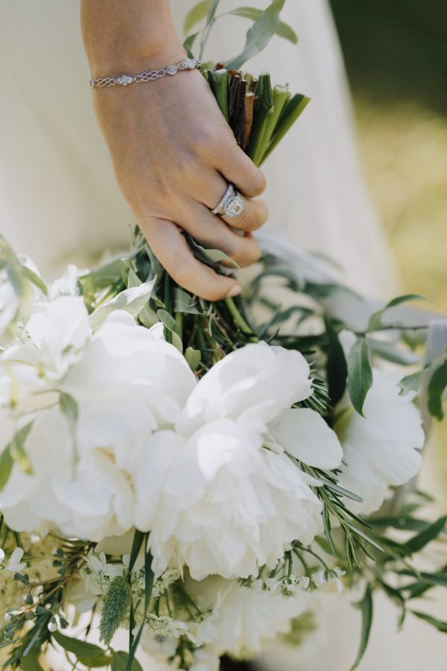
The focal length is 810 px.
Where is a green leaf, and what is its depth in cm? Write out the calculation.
Location: (335, 365)
Edge pixels: (328, 319), (335, 405)
Apparent size = sqrt((335 - 328)**2 + (405 - 319)**2) = 86 px
True size ~ 5.0 cm
Depth = focal length * true size / apparent size = 810 * 5.0 / 86 = 47.1 cm
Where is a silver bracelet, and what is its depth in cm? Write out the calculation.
Location: (146, 74)
Edge pixels: (90, 85), (200, 63)
Apparent size = sqrt((200 - 90)**2 + (85 - 63)**2) = 112 px
True size ~ 6.0 cm
Depth = focal length * true size / apparent size = 810 * 6.0 / 112 = 43.4 cm
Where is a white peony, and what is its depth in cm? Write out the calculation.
Location: (234, 470)
Edge pixels: (187, 564), (294, 352)
Apparent size = sqrt((294 - 187)**2 + (564 - 352)**2) = 237 px
True size ~ 10.1 cm
Depth = focal length * true size / apparent size = 810 * 10.1 / 237 = 34.5 cm
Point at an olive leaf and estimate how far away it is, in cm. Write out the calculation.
Location: (359, 373)
Edge pixels: (358, 413), (360, 338)
Apparent size = sqrt((360 - 358)**2 + (413 - 338)**2) = 75 px
True size ~ 3.9 cm
Depth = focal length * true size / apparent size = 810 * 3.9 / 75 = 42.1 cm
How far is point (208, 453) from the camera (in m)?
0.333
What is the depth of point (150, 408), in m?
0.344
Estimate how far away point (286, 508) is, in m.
0.350
